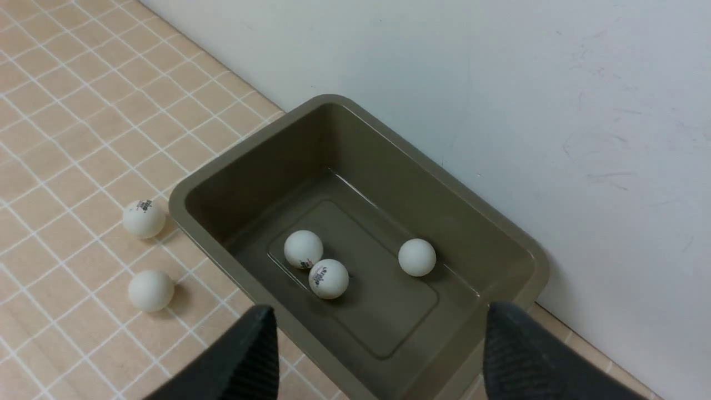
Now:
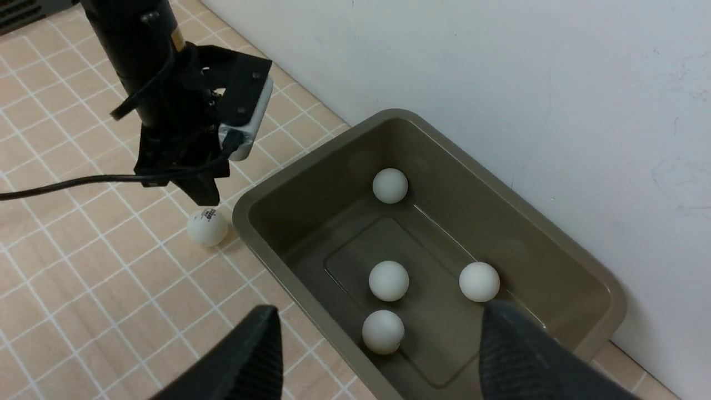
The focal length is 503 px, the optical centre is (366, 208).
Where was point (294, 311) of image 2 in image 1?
[238, 297]
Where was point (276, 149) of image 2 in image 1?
[211, 138]
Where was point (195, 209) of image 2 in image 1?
[130, 201]
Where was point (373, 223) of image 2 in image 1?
[313, 206]
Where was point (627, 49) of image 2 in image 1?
[535, 32]
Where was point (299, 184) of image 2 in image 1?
[236, 171]
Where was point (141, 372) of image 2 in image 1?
[84, 367]
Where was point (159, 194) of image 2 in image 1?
[92, 188]
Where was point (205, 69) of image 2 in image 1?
moved
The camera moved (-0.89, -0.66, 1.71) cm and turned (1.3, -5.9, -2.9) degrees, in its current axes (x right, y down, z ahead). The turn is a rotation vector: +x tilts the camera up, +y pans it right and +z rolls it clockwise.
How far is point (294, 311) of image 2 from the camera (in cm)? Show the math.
Same point in image 1: (238, 297)
Lens distortion: small
Corrected for the turn = (238, 297) rotated by (-1.3, 5.9, 2.9) degrees = (287, 302)
Disparity in y = 302 − 311 = -9 px, too small to triangulate
Depth by eye ≈ 50.2 cm
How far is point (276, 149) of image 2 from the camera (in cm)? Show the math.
Same point in image 1: (211, 138)
Lens distortion: small
Corrected for the turn = (211, 138) rotated by (-1.3, 5.9, 2.9) degrees = (270, 145)
Disparity in x = 270 − 276 = -6 px, too small to triangulate
Depth by eye ≈ 61.3 cm
